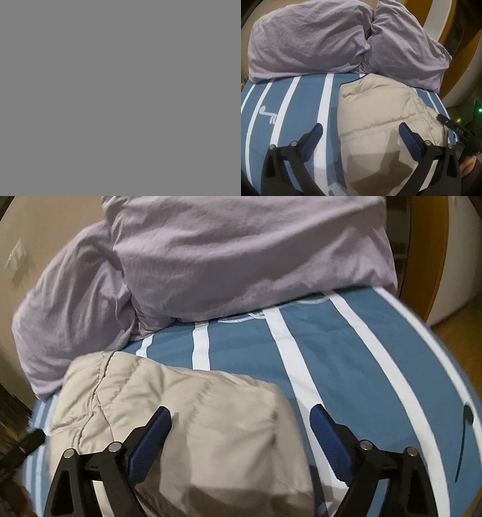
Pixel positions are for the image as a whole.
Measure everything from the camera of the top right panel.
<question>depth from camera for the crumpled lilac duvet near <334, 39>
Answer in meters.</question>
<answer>0.253</answer>
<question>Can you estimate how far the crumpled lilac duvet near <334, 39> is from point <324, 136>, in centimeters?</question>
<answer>29.0</answer>
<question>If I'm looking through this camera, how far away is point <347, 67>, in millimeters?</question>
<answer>345</answer>
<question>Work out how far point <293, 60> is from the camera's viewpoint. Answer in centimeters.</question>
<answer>23.8</answer>
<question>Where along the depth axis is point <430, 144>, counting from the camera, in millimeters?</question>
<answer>60</answer>
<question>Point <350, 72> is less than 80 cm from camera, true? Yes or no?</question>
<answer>Yes</answer>
